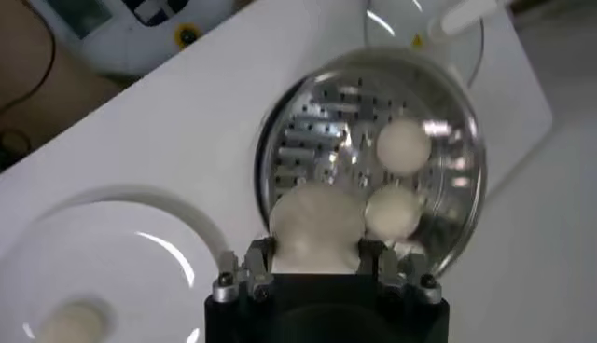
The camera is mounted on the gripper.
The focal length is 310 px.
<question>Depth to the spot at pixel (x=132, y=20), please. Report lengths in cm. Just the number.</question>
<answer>88</answer>
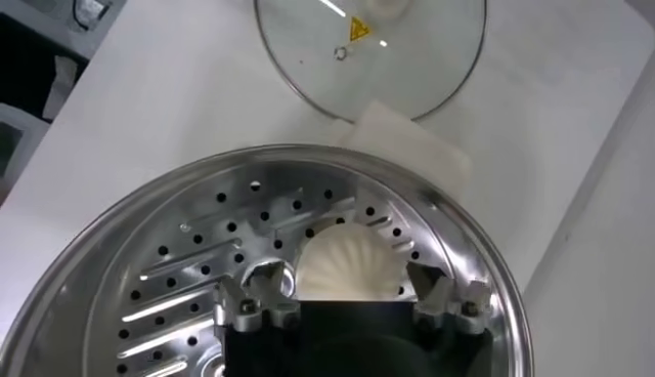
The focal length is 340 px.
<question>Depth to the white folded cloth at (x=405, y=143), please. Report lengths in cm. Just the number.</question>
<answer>21</answer>
